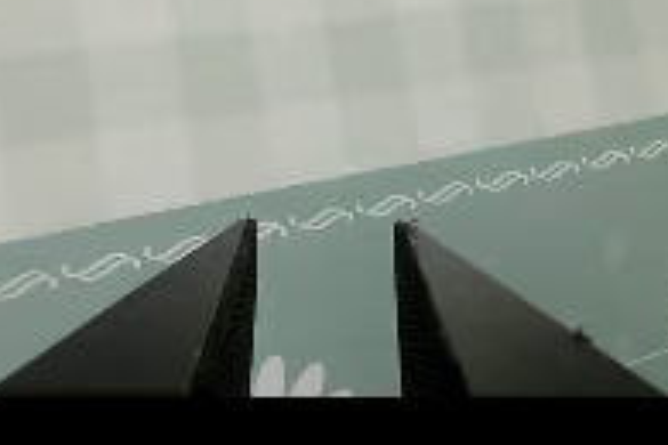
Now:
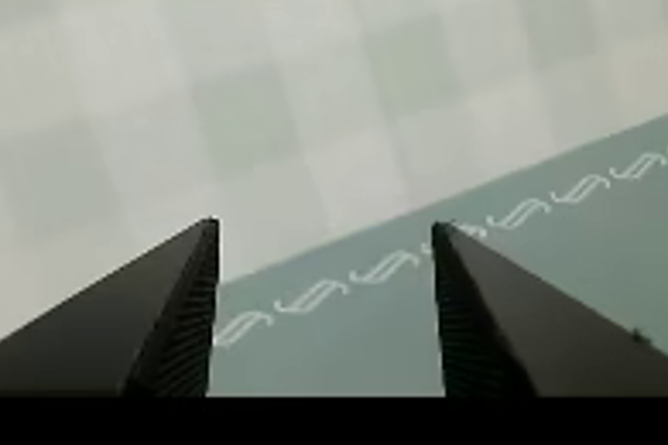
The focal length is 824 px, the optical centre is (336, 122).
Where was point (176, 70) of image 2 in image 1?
[164, 17]
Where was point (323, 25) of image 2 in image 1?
[295, 2]
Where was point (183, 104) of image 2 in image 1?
[166, 47]
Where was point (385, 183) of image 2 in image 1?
[332, 145]
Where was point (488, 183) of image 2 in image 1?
[422, 161]
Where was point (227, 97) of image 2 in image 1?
[205, 48]
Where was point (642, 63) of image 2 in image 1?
[565, 82]
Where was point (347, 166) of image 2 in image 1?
[301, 125]
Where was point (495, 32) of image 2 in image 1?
[440, 33]
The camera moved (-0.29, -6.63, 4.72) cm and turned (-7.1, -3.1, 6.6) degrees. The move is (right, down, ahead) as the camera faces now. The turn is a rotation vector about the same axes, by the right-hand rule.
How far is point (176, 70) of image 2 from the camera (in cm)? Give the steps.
Same point in image 1: (164, 17)
Lens distortion: small
Without the rotation = (164, 17) rotated by (7.1, 3.1, -6.6) degrees = (190, -69)
Disparity in y = -69 - 70 = -139 px
Pixels from centre = -69 - 122 = -191 px
Depth = (focal length × move down - pixels from centre × move ahead) / disparity = (824 × (-6.63) - (-191) × 4.72) / (-139) = (-5463.12 - (-901.52)) / (-139) = -4561.6 / (-139) = 32.8 cm
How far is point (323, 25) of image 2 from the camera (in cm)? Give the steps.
Same point in image 1: (295, 2)
Lens distortion: small
Without the rotation = (295, 2) rotated by (7.1, 3.1, -6.6) degrees = (319, -101)
Disparity in y = -101 - 25 = -126 px
Pixels from centre = -101 - 122 = -223 px
Depth = (focal length × move down - pixels from centre × move ahead) / disparity = (824 × (-6.63) - (-223) × 4.72) / (-126) = (-5463.12 - (-1052.56)) / (-126) = -4410.56 / (-126) = 35.0 cm
